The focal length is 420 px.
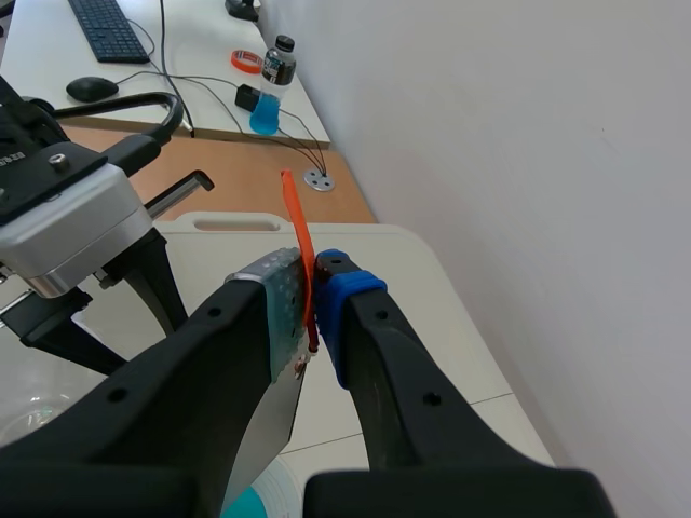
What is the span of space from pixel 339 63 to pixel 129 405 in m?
1.133

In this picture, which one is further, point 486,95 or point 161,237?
point 486,95

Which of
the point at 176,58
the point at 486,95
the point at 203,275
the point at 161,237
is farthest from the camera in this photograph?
the point at 176,58

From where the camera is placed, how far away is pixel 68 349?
0.182m

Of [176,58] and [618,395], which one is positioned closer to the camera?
[618,395]

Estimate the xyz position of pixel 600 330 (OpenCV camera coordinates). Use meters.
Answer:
(0.321, 0.096, 0.539)

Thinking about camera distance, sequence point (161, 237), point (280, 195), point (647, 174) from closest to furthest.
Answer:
point (161, 237) → point (647, 174) → point (280, 195)

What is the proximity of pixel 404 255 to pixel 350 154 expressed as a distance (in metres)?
0.544

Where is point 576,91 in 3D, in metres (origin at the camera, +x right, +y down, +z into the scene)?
(0.296, -0.219, 0.551)

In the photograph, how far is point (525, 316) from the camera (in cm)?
63.7

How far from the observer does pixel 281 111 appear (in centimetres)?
108.5

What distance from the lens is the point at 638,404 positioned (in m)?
0.503

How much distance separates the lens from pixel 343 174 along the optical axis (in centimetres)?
102.7

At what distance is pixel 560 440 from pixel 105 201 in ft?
2.163

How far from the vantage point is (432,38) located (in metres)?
0.777

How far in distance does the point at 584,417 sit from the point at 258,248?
48.3cm

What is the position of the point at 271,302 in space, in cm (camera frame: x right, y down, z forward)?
(-2.0, 1.1, 10.4)

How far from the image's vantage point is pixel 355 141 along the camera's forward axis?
40.32 inches

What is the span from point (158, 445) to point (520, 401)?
0.684m

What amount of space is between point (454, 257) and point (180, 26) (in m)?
1.034

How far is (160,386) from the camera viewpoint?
0.066 meters

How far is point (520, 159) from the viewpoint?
2.063ft

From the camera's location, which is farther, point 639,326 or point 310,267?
point 639,326
